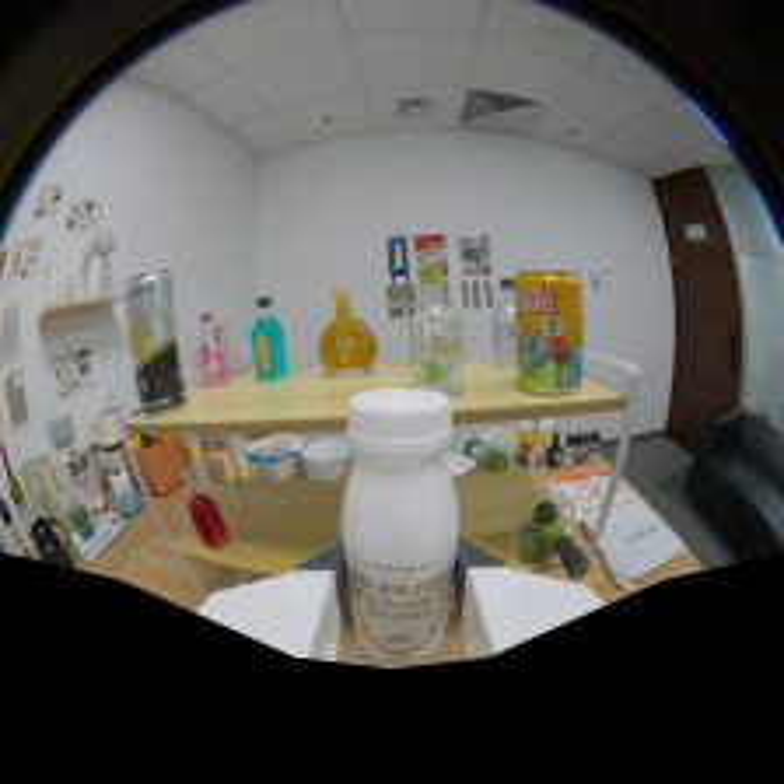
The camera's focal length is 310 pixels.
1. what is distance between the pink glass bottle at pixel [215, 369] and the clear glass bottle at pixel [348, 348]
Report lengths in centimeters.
17.6
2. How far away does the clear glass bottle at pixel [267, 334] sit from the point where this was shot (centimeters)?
32.1
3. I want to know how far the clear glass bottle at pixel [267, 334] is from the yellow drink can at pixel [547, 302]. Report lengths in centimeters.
28.3
